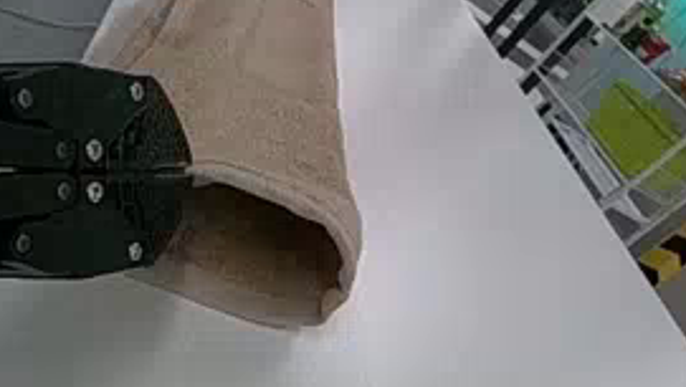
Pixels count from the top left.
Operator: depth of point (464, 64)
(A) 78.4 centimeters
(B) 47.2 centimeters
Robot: (A) 78.4 centimeters
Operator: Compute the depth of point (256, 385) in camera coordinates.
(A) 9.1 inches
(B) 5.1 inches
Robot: (A) 9.1 inches
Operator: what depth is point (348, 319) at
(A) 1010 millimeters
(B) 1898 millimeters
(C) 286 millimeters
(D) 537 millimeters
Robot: (C) 286 millimeters
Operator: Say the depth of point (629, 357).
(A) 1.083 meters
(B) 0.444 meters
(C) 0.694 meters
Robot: (B) 0.444 meters
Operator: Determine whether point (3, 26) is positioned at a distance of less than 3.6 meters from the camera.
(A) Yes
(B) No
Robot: (A) Yes
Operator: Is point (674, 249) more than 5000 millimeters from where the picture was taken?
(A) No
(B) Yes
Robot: (A) No
